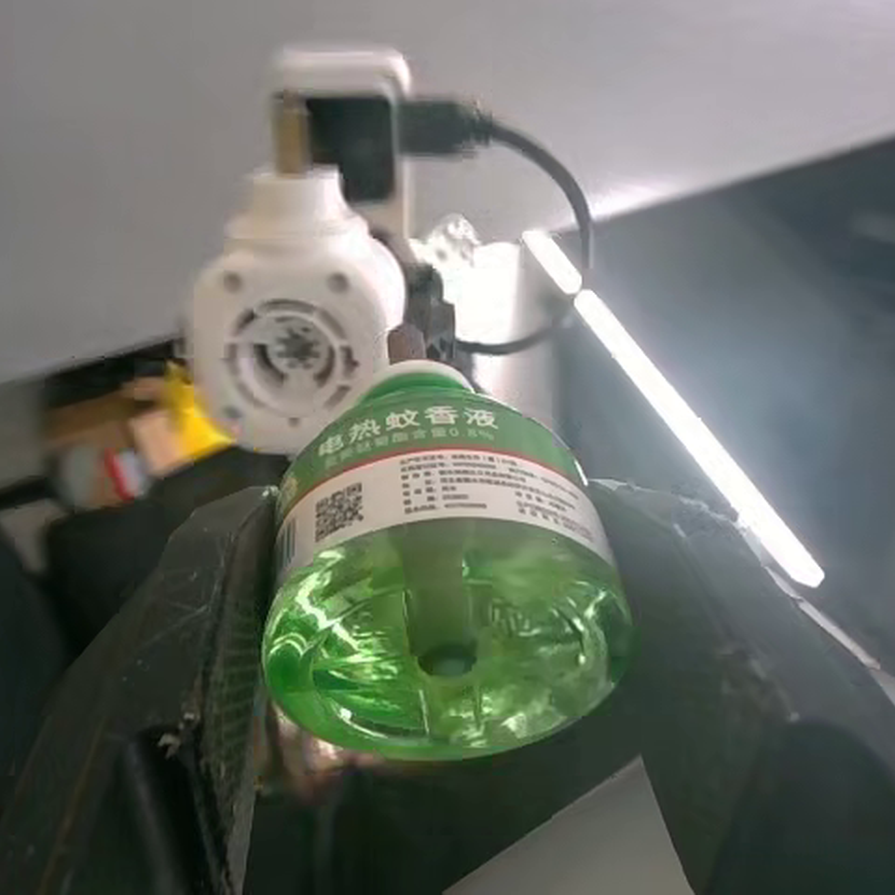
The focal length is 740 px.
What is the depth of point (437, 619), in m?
0.079
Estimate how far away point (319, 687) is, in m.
0.087
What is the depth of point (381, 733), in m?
0.092
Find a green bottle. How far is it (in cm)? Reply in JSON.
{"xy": [450, 616], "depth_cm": 7.9}
